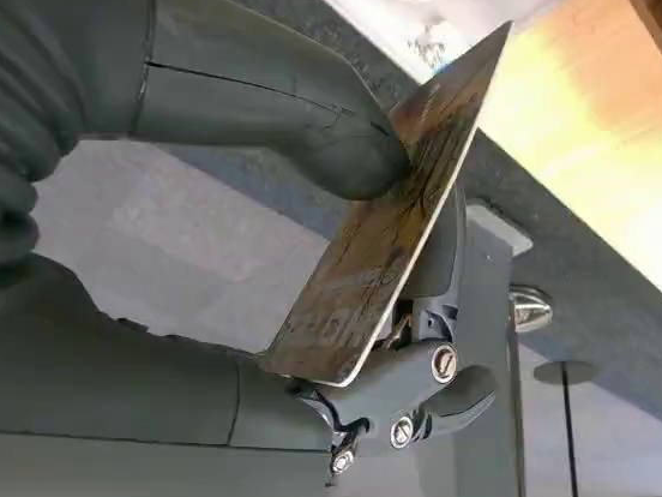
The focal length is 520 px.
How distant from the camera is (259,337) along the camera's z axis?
8.010 feet

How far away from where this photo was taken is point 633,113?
10.56 inches

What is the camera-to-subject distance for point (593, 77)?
0.840 feet

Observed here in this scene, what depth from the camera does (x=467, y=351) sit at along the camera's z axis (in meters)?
1.25

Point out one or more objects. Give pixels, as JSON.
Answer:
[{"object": "card", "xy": [385, 216]}]

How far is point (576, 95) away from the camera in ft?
0.87

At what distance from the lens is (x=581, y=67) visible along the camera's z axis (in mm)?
253

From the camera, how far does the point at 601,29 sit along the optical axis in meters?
0.24

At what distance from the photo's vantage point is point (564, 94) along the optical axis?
0.877 ft
